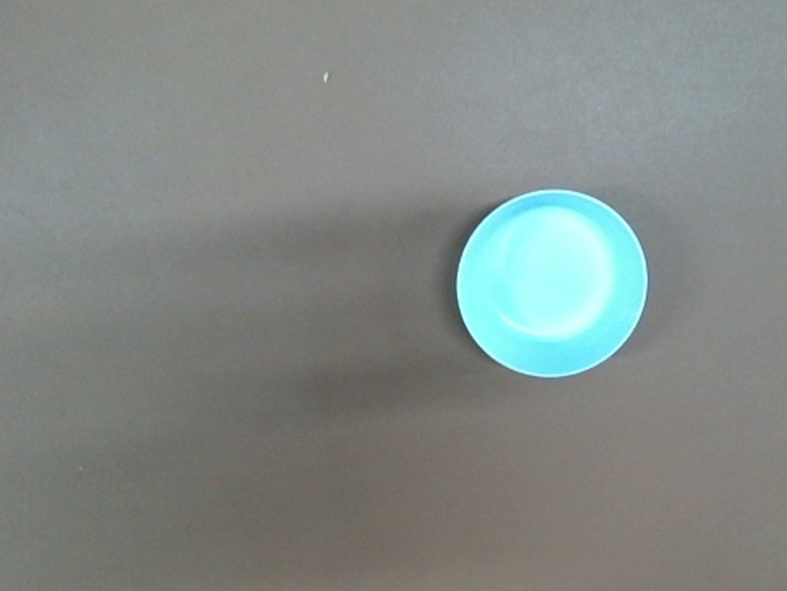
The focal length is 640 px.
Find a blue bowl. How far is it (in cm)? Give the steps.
Location: (551, 268)
Edge pixels: (458, 284), (646, 284)
Size in pixels = 646 − 458 = 188 px
Actual size ≈ 12.1 cm
Depth = focal length × actual size / size in pixels = 640 × 12.1 / 188 = 41.2 cm
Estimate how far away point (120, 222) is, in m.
0.446
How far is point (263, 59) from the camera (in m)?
0.408
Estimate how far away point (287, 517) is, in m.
0.514
